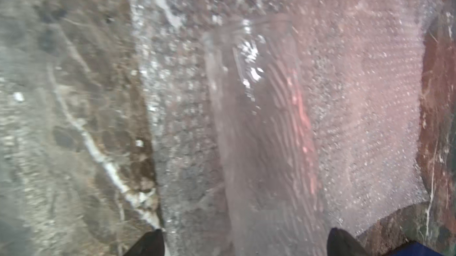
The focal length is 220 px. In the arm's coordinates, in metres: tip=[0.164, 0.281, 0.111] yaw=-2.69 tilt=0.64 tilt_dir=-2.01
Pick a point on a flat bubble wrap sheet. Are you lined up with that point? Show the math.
Flat bubble wrap sheet: at (373, 85)
Where the gripper would land if lowered vertically: (181, 172)
Gap right in the picture ≈ 0.260 m
Gap up in the picture ≈ 0.076 m
Picture right, in the arm's axes = (cos(yaw), sin(yaw)) = (cos(-2.69), sin(-2.69)) = (-0.900, -0.436)
Picture up, in the arm's axes = (-sin(yaw), cos(yaw)) = (0.436, -0.900)
Move = gap right · picture right + gap up · picture up = 0.260 · (-0.900, -0.436) + 0.076 · (0.436, -0.900) = (-0.201, -0.182) m
New position = tip + move = (0.164, 0.281) + (-0.201, -0.182) = (-0.037, 0.099) m
Distance to move = √((-0.201)² + (-0.182)²) = 0.271 m
Lined up (within 0.02 m)? 0.271 ≥ 0.02, so no
